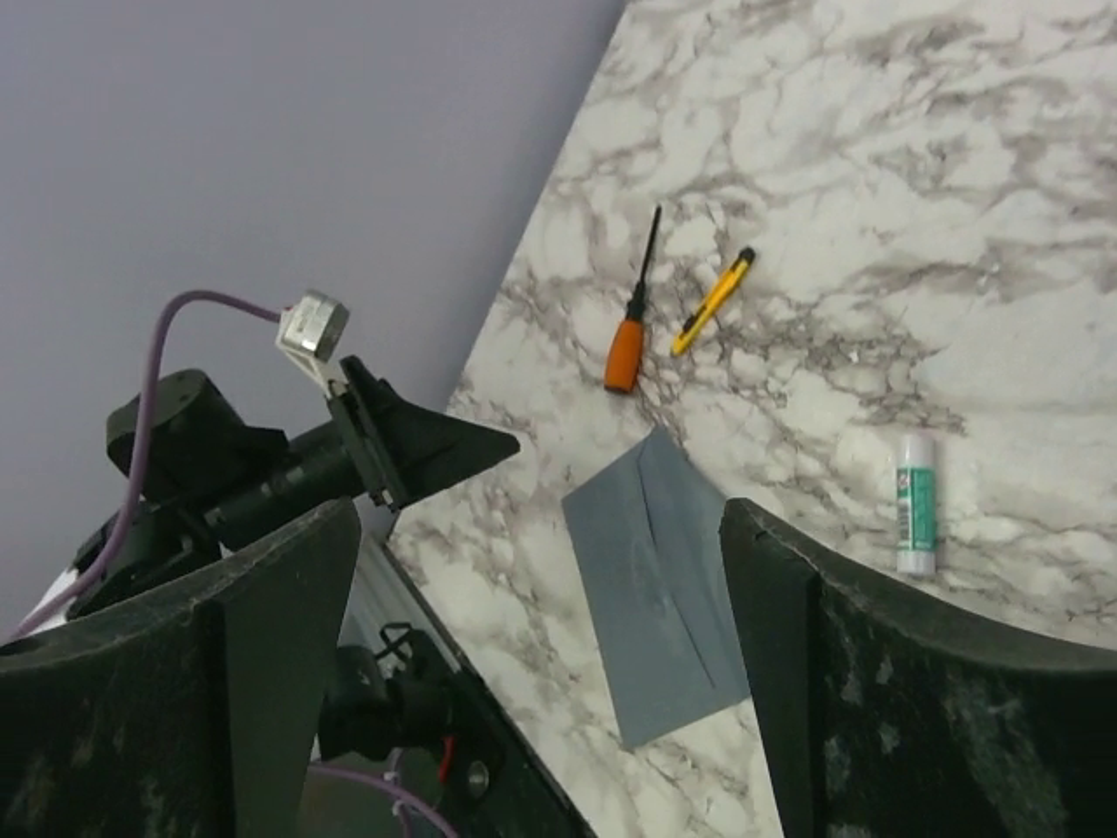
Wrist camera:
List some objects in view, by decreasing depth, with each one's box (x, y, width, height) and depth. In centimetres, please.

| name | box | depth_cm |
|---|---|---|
| orange screwdriver | [604, 206, 57, 189] | 60.0 |
| gray folded cloth | [562, 428, 187, 321] | 55.5 |
| yellow utility knife | [672, 248, 84, 108] | 54.9 |
| glue stick | [895, 433, 42, 143] | 39.3 |

